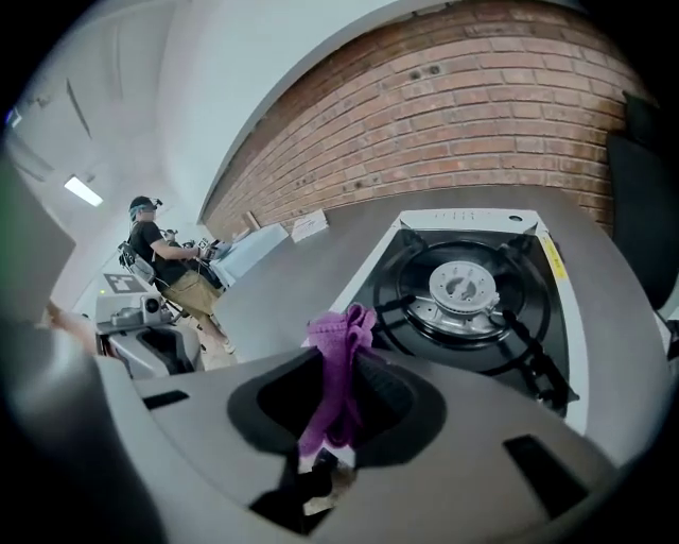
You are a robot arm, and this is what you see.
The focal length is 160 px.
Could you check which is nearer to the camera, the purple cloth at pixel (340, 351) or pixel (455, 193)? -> the purple cloth at pixel (340, 351)
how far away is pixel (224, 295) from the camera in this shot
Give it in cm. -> about 59.9 cm
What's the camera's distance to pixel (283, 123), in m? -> about 0.686 m
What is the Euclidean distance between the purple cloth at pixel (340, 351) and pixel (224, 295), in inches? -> about 27.7 in
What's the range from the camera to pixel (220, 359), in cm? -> about 138.5 cm
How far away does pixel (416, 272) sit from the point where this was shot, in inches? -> about 7.0 in
